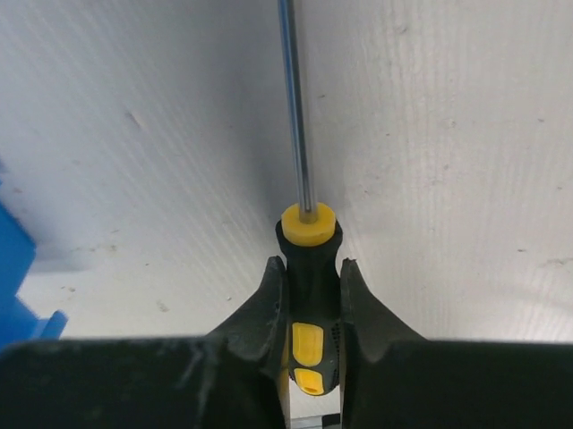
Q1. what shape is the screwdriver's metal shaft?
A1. long, thin, straight rod

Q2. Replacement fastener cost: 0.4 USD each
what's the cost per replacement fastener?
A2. 0.4 USD

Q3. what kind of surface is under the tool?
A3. pale, flat, scuffed surface

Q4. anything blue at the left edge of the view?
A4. Yes, part of a blue object shows at the left edge.

Q5. Give the depth of the screwdriver at (310, 234) relative to the camera. Report lengths in mm.
A5. 119 millimeters, roughly.

